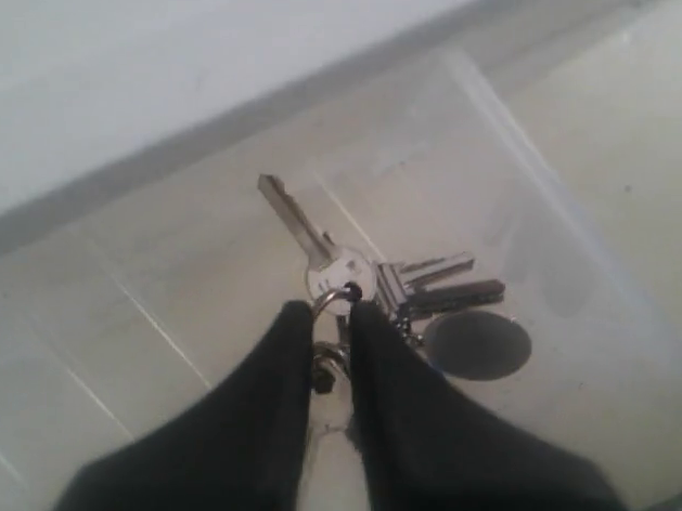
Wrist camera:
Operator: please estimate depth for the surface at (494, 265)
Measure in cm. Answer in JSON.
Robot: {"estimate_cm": 34.2}
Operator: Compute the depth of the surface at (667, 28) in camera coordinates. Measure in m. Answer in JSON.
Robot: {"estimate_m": 0.386}
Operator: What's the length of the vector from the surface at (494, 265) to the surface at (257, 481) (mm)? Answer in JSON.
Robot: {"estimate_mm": 298}
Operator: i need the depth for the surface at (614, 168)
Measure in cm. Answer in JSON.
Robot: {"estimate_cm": 36.2}
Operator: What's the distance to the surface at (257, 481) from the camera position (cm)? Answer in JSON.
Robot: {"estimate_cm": 6.5}
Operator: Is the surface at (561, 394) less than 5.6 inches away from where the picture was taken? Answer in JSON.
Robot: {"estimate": false}
